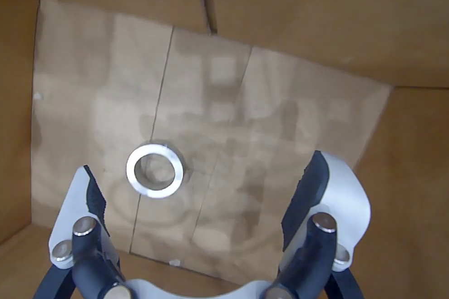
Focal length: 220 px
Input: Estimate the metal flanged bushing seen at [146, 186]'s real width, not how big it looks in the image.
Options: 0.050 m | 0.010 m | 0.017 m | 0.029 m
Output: 0.050 m
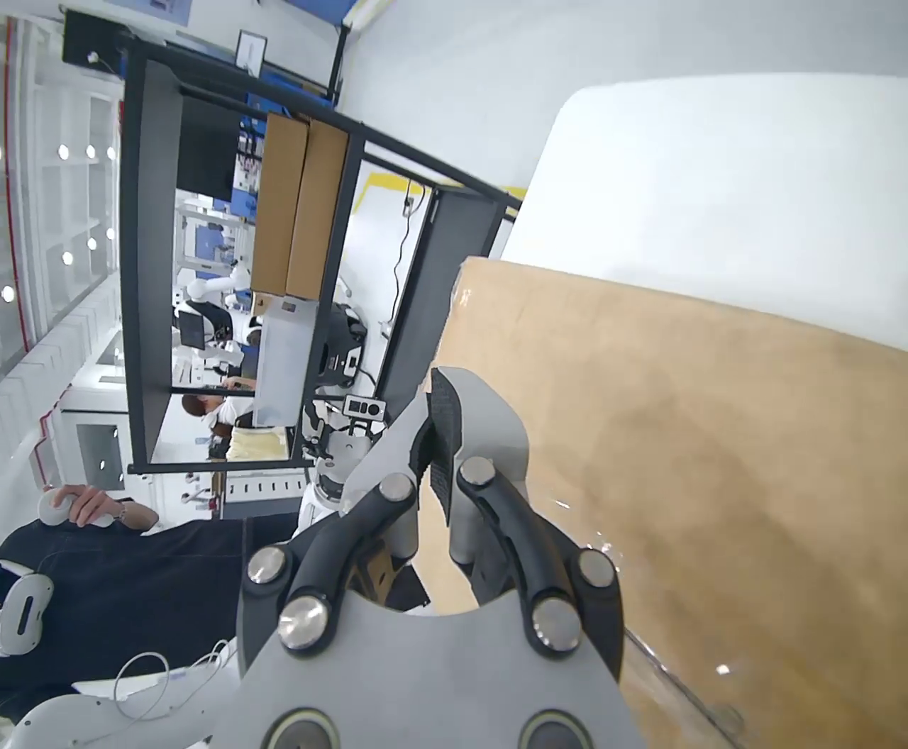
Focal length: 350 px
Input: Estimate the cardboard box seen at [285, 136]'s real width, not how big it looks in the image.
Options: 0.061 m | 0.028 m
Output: 0.061 m
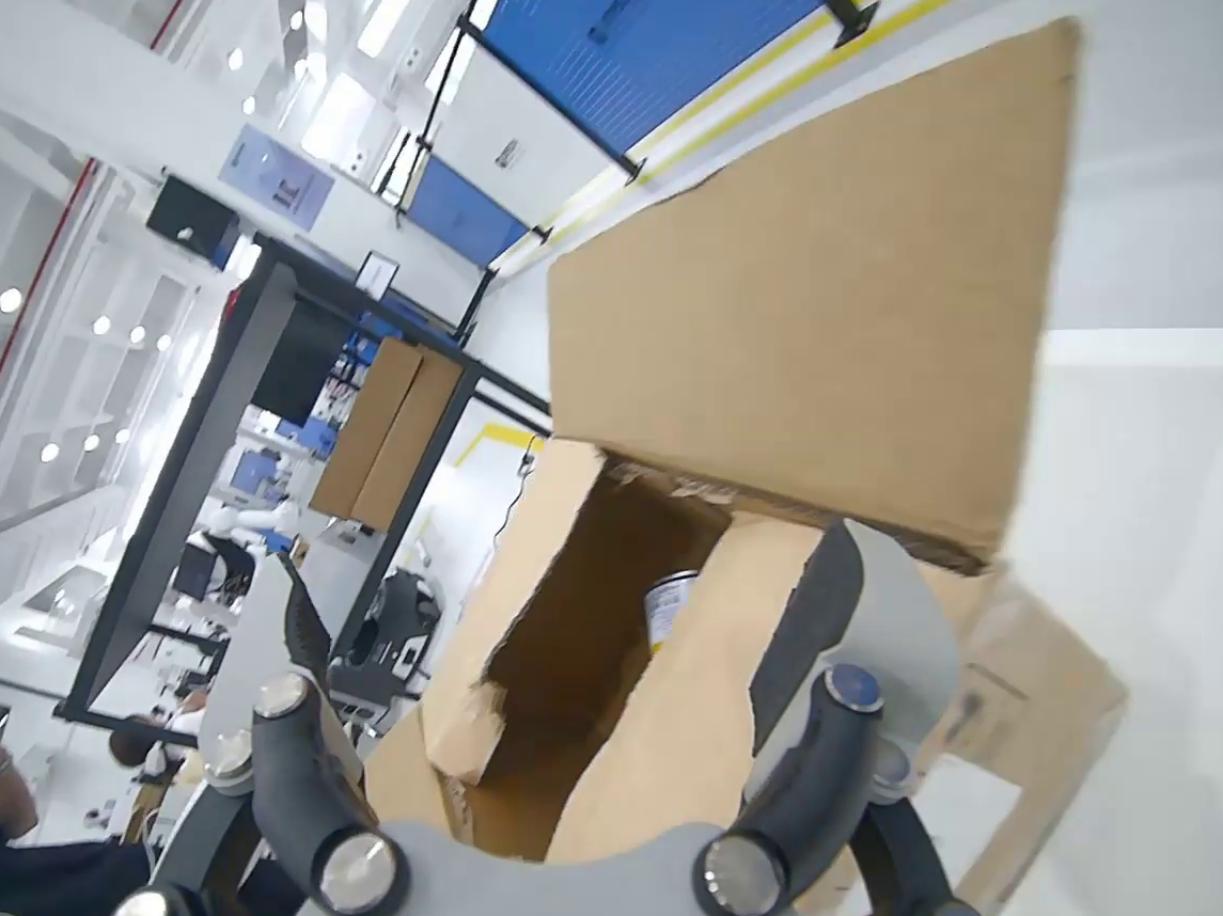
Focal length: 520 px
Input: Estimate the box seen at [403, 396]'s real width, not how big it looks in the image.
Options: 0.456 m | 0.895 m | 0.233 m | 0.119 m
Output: 0.119 m
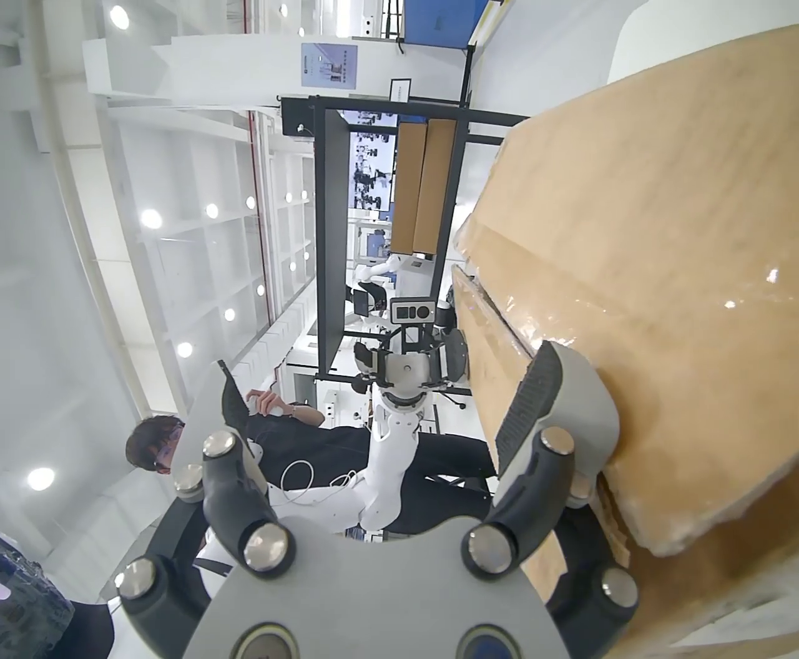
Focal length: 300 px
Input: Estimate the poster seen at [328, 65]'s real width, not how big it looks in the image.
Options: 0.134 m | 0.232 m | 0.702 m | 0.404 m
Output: 0.404 m
